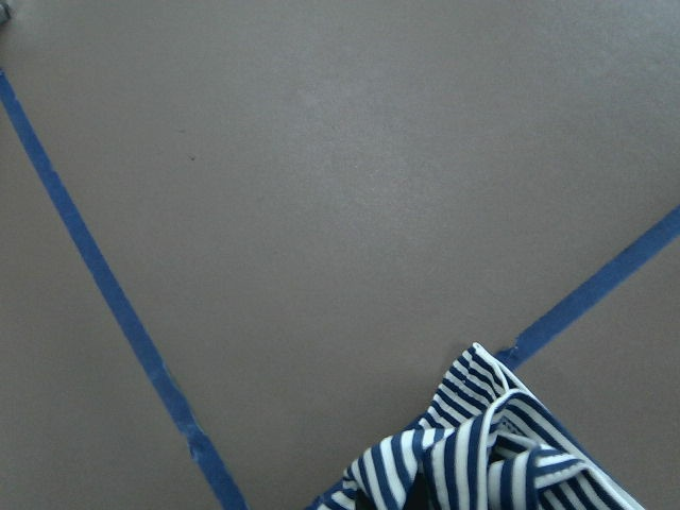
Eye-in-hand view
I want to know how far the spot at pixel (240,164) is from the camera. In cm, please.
Around 27.0 centimeters.
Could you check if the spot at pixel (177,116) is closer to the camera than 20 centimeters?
No
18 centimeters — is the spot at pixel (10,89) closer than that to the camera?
No
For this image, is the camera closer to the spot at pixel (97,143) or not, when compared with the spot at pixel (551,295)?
No
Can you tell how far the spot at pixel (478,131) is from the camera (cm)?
25.4 centimeters.
